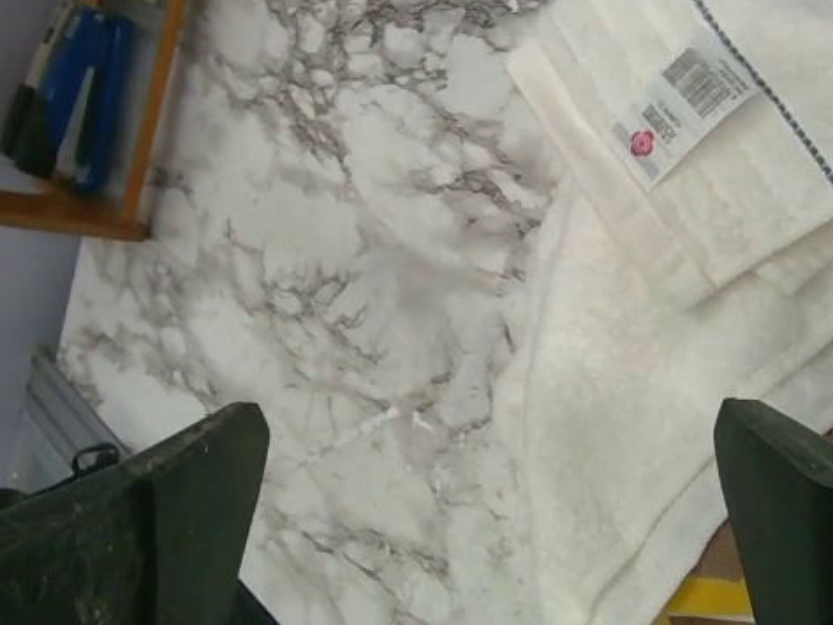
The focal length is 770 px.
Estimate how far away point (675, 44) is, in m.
0.261
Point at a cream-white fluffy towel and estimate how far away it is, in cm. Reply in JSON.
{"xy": [756, 272], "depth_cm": 24.3}
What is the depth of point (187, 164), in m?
0.590
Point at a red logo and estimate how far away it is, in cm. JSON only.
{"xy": [643, 139], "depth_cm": 26.5}
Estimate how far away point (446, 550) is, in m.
0.397
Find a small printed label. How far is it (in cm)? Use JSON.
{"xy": [700, 87], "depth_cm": 25.4}
